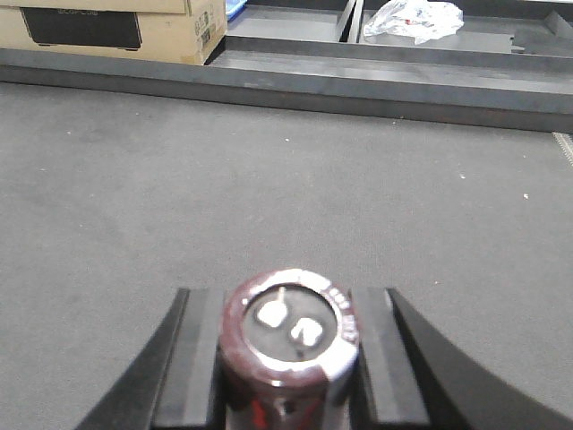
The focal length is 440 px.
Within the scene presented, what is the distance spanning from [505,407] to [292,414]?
0.123 ft

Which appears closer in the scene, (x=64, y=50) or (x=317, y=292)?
(x=317, y=292)

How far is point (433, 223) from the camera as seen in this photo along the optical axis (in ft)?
2.085

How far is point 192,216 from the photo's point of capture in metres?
0.648

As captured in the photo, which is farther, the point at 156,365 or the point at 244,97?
the point at 244,97

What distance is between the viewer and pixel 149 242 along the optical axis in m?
0.607

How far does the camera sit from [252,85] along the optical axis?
34.28 inches

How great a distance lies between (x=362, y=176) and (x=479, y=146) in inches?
9.25

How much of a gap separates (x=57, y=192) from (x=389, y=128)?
0.582 meters

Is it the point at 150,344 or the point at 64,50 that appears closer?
the point at 150,344

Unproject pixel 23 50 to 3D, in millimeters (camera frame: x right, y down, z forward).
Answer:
(-541, -313, 913)

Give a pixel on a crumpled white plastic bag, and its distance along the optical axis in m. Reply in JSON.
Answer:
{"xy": [416, 18], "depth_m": 1.427}

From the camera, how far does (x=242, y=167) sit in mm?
740

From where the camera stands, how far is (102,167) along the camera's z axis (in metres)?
0.738

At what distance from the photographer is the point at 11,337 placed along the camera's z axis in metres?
0.490

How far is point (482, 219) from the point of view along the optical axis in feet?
2.105

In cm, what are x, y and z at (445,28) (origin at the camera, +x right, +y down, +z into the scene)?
(50.5, -55.3, 140.8)

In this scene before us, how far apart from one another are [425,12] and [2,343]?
1.438 m

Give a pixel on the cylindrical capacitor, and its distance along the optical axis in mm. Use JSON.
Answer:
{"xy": [291, 336], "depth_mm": 88}
